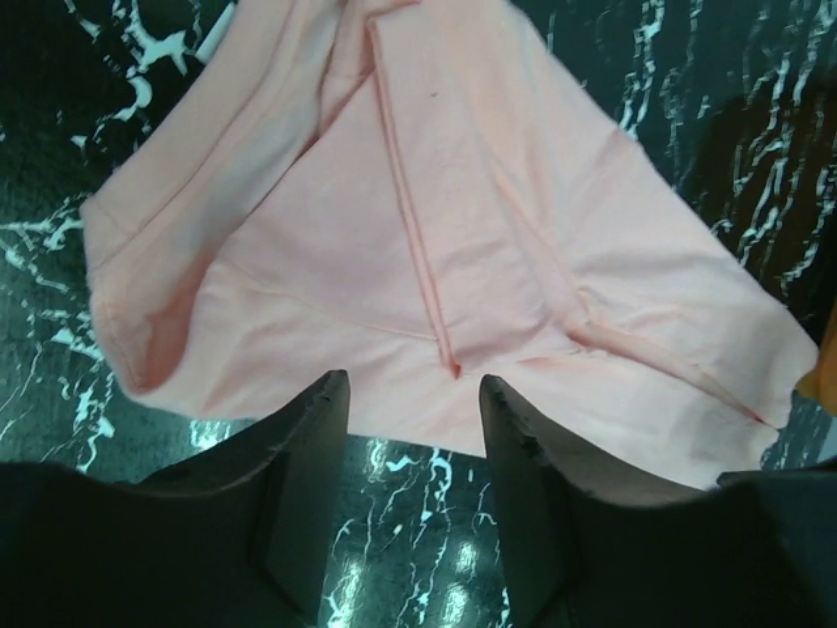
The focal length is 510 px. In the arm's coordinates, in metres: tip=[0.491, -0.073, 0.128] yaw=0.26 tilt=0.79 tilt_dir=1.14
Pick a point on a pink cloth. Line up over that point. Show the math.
Pink cloth: pixel (385, 195)
Going straight down, the gripper lands at: (291, 305)
Gap right in the image ~ 0.048 m
Gap up in the image ~ 0.048 m
Image right, in the arm's axes = (cos(yaw), sin(yaw)) = (cos(0.26), sin(0.26)) = (0.966, 0.257)
Image up, in the arm's axes = (-sin(yaw), cos(yaw)) = (-0.257, 0.966)
Move = gap right * image right + gap up * image up = 0.048 * (0.966, 0.257) + 0.048 * (-0.257, 0.966) = (0.034, 0.059) m
Target = tip + move = (0.491, -0.073) + (0.034, 0.059) = (0.525, -0.014) m
Length of the move = sqrt(0.034**2 + 0.059**2) = 0.068 m
Lined up to begin with (within 0.02 m)? 0.068 >= 0.02, so no
